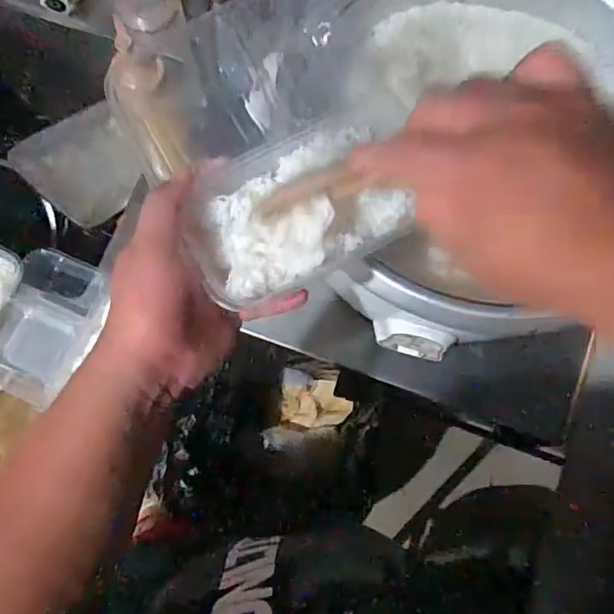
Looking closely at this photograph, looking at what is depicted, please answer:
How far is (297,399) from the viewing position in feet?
4.010

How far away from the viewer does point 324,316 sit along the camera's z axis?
71.5cm

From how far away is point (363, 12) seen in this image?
0.621 m

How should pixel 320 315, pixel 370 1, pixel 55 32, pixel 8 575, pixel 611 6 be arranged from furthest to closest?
pixel 55 32, pixel 320 315, pixel 370 1, pixel 611 6, pixel 8 575

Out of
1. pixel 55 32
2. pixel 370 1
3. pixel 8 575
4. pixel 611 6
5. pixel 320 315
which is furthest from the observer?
pixel 55 32

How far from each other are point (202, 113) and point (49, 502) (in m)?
0.541

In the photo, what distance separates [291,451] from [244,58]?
2.536 ft

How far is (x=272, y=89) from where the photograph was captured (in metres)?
0.682

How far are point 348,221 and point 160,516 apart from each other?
0.726 meters

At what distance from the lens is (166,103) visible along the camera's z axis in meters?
0.562

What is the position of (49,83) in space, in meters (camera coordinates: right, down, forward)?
(-0.424, -0.368, 0.870)

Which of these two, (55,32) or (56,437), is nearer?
(56,437)

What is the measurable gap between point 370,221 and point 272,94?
0.381 m

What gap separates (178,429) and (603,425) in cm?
66.0

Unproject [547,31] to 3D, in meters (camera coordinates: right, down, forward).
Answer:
(0.269, -0.308, 0.589)

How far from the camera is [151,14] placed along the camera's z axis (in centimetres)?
75.9

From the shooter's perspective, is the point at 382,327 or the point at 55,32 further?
the point at 55,32

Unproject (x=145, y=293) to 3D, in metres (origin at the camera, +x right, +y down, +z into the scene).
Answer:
(-0.102, -0.009, 0.332)

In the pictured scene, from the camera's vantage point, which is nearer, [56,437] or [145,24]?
[56,437]

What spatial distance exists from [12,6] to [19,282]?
0.443 meters

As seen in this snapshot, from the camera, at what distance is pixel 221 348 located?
0.394m

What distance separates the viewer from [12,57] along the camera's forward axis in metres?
0.836

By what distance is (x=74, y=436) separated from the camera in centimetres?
33.2
